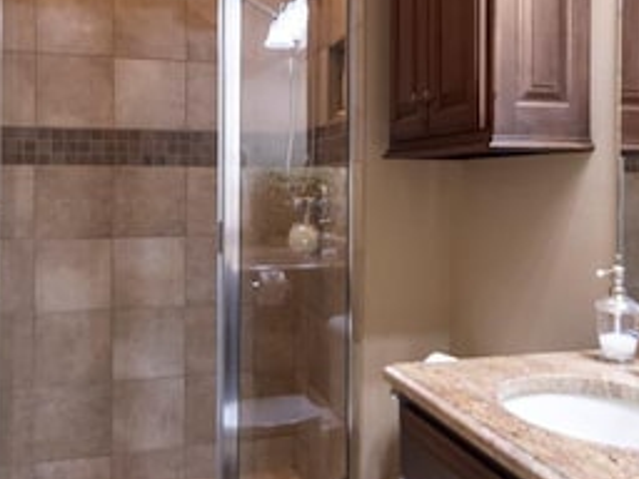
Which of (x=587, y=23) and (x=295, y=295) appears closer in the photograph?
(x=587, y=23)

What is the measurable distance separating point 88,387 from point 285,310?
98 cm

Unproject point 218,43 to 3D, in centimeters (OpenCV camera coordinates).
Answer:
(-37, -73, 244)

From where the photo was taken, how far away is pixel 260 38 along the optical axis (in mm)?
2346

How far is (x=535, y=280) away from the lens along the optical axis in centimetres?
176

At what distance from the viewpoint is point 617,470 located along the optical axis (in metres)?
0.87

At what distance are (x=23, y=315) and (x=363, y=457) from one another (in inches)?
56.6

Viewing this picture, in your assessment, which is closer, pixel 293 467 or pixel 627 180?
pixel 627 180

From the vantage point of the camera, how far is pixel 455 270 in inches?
85.3

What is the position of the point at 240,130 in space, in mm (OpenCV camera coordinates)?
(-275, -390, 2342)

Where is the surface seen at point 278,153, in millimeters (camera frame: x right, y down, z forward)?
(-147, -320, 2408)

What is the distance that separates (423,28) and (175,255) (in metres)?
1.61

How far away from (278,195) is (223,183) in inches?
8.0

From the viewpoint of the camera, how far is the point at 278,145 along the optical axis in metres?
2.40

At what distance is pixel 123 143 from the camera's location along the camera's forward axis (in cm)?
283

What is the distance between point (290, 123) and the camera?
2395 millimetres

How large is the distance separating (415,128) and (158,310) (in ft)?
5.26

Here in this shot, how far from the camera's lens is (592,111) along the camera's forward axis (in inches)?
59.2

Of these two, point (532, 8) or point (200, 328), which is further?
point (200, 328)

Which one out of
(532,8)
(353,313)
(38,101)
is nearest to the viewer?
(532,8)

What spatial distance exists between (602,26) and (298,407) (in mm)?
1719

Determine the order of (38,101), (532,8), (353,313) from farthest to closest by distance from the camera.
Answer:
1. (38,101)
2. (353,313)
3. (532,8)

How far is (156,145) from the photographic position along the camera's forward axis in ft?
9.35
